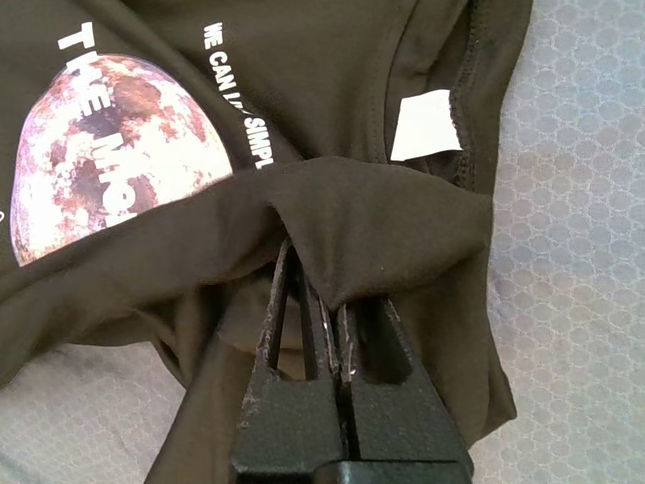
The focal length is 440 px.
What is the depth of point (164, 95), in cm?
20.6
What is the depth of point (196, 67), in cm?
20.3
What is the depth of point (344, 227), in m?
0.119
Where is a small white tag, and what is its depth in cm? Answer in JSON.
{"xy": [426, 135], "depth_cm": 16.9}
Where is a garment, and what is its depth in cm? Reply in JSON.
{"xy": [50, 115], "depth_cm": 22.8}
